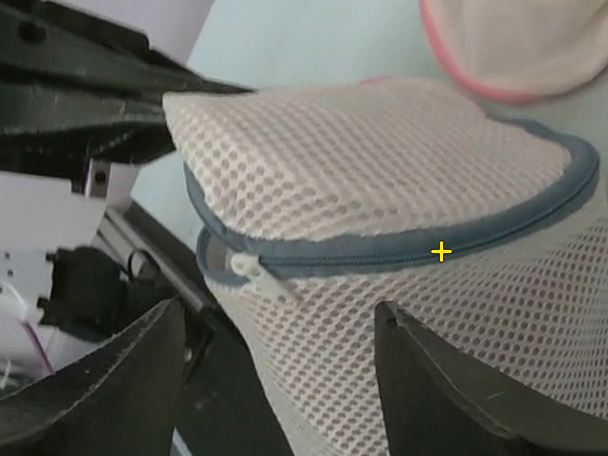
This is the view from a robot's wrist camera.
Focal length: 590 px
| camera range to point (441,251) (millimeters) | 166 |
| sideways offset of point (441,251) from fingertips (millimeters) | right by 46 |
